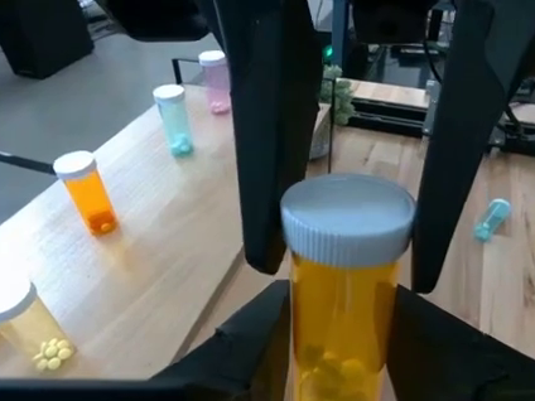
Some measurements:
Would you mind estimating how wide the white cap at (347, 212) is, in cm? 2.7 cm wide.
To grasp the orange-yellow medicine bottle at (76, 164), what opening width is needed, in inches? 0.9 in
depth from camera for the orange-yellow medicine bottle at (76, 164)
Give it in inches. 11.0 in or so.
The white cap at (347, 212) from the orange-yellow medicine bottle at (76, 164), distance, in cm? They're about 25.7 cm apart.
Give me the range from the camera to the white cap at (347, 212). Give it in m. That's 0.085 m.
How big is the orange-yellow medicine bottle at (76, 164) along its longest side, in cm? close to 6.2 cm
